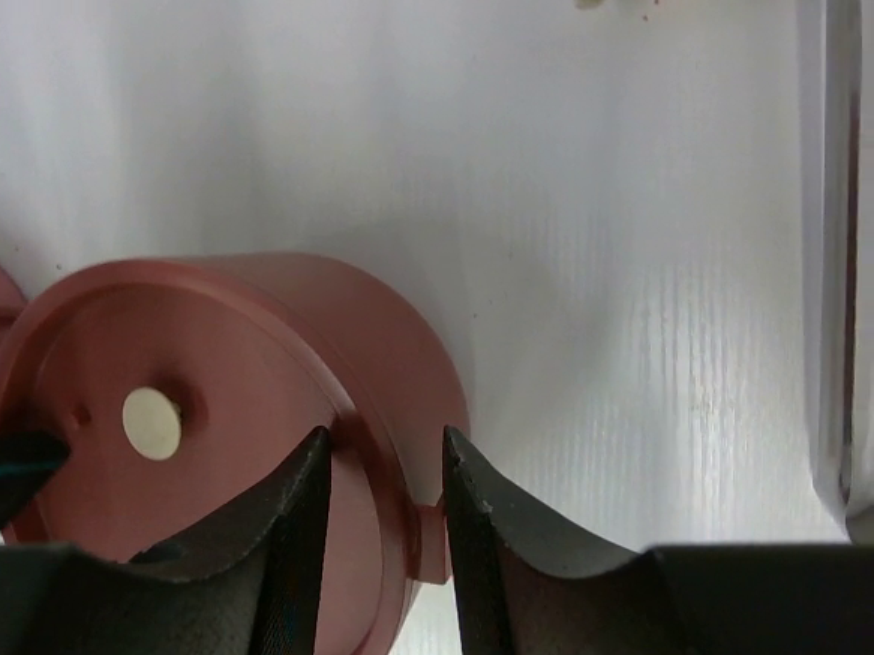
How far away does the red lid seen at 200,366 sit from the point where this was shot? Give it in inches. No need to be exact. Don't use digits. six inches
What direction, left or right, puts the gripper in line with the red lid seen at 200,366? left
